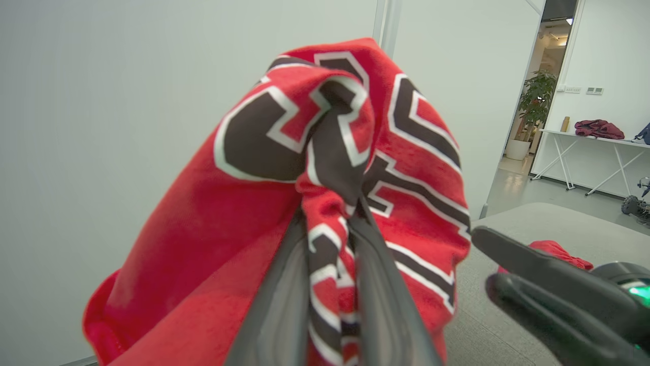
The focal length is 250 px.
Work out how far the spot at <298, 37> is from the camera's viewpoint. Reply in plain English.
The spot at <298, 37> has a depth from the camera of 22.3 inches.
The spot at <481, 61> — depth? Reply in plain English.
From the viewpoint of this photo, the spot at <481, 61> is 38.5 inches away.
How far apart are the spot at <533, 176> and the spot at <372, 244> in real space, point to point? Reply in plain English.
The direct distance between the spot at <533, 176> and the spot at <372, 244> works out to 184.3 inches.
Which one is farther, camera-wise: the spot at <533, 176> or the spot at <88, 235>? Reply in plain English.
Given the spot at <533, 176> and the spot at <88, 235>, the farther one from the lens is the spot at <533, 176>.
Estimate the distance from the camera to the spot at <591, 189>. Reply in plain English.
In camera coordinates, the spot at <591, 189> has a depth of 117.4 inches.
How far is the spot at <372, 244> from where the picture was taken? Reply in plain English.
The spot at <372, 244> sits 2.9 inches from the camera.
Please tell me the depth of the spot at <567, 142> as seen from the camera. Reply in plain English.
The distance from the camera to the spot at <567, 142> is 125.7 inches.
